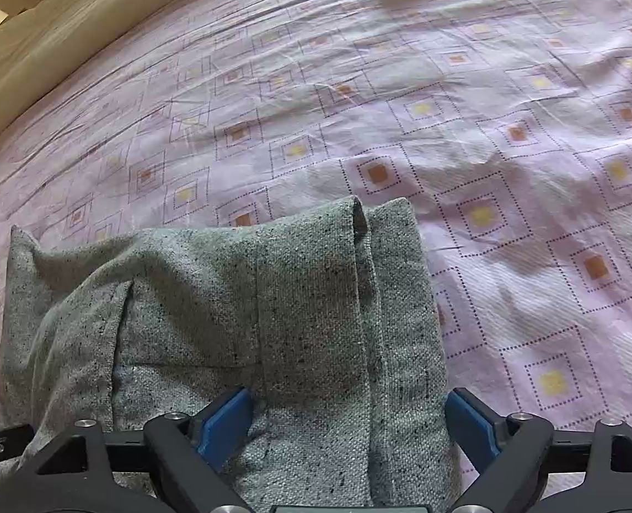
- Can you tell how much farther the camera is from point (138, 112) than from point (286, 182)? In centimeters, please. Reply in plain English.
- Just about 12.9 centimeters.
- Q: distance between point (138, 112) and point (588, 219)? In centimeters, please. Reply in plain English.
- Approximately 38.6 centimeters.
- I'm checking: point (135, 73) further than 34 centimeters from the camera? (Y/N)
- Y
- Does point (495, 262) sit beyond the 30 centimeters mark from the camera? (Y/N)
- N
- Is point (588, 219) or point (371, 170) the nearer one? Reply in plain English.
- Point (588, 219) is nearer the lens.
